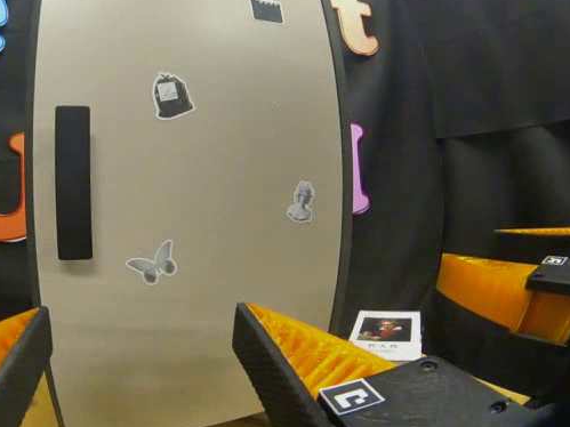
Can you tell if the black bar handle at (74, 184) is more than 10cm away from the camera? Yep
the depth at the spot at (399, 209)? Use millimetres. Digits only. 1020
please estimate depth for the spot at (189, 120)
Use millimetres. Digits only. 341
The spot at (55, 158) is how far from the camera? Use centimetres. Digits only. 28.1
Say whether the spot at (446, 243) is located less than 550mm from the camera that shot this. Nope
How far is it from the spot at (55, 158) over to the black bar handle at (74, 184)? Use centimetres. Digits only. 3.4
